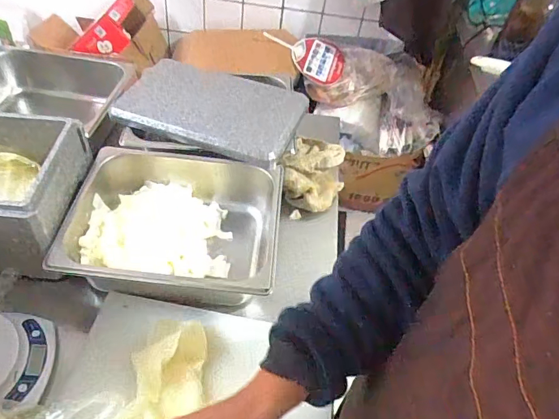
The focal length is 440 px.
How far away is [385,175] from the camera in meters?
1.635

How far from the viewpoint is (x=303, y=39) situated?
160.9cm

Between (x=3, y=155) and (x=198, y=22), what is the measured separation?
110.2 centimetres

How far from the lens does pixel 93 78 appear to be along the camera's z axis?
1082mm

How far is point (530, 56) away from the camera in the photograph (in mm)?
260

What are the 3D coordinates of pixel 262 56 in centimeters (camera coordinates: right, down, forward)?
(-6.1, -54.4, 158.9)

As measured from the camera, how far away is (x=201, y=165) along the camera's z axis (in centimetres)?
78.9

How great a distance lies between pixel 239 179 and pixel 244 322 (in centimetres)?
26.0

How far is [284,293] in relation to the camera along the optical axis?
2.714 feet

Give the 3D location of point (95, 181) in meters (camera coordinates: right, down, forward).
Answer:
(-0.326, -0.050, 0.771)

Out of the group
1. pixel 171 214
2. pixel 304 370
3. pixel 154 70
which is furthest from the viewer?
pixel 154 70

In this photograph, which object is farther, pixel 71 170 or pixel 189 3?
pixel 189 3

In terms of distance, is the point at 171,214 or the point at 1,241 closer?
the point at 1,241

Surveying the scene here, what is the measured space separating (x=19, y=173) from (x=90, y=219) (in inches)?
6.27

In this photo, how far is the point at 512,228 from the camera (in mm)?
231

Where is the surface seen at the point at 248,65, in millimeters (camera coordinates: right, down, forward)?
(-118, -532, 1650)

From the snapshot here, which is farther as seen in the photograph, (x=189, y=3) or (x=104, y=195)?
(x=189, y=3)

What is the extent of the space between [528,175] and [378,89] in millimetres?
1377

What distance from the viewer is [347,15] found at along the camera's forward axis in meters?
1.565

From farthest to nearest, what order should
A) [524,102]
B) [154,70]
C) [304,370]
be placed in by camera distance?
[154,70] → [304,370] → [524,102]

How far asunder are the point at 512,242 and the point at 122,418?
0.499 m

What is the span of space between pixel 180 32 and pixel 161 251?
1218 millimetres

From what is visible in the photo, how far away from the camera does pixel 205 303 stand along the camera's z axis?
677mm
